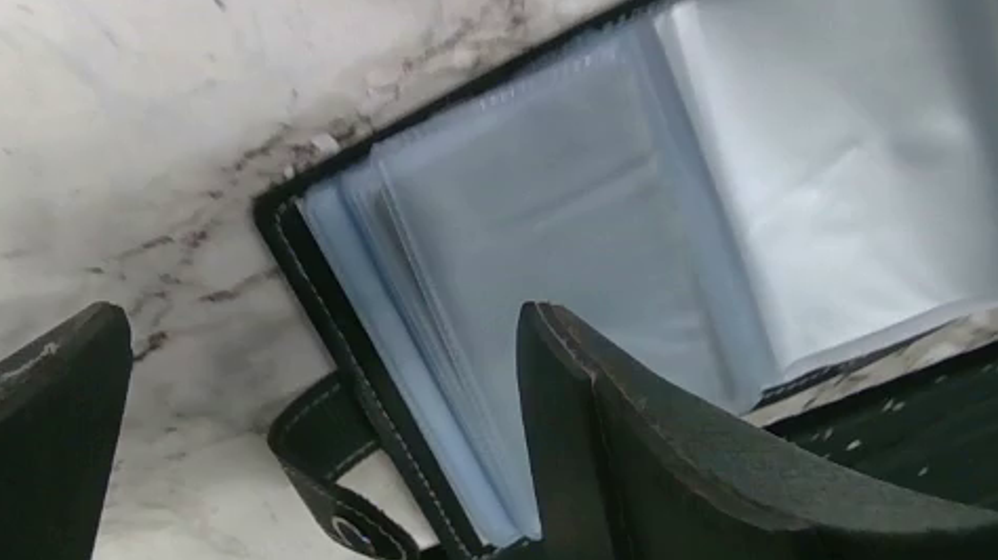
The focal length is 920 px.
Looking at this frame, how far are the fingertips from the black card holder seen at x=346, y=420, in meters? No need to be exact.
The black card holder seen at x=346, y=420 is 0.05 m away.
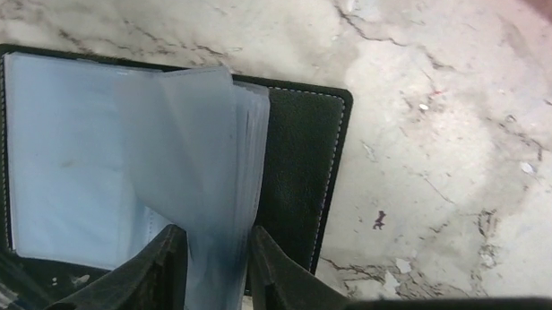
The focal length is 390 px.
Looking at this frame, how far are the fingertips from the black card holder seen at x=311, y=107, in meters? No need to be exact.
The black card holder seen at x=311, y=107 is 0.07 m away.
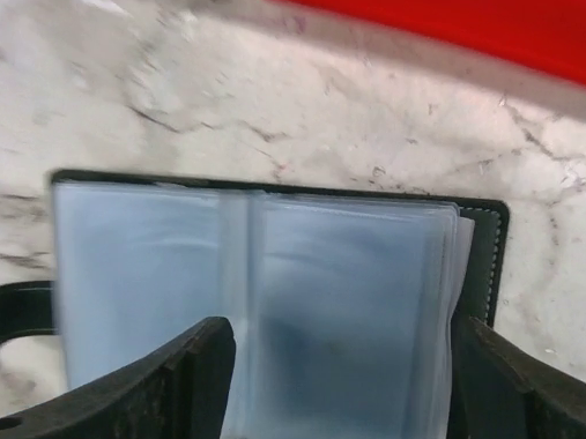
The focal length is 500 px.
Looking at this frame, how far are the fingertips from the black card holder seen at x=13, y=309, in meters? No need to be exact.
The black card holder seen at x=13, y=309 is 0.13 m away.
